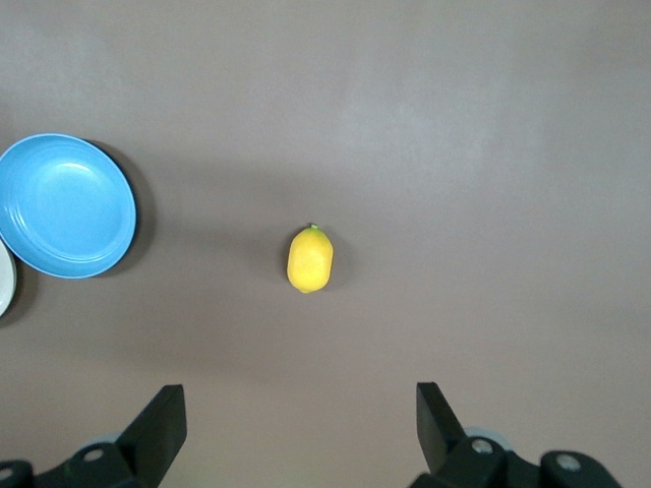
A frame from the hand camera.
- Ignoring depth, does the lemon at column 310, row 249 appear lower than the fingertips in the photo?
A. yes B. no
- B
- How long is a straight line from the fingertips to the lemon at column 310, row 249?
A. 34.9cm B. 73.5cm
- A
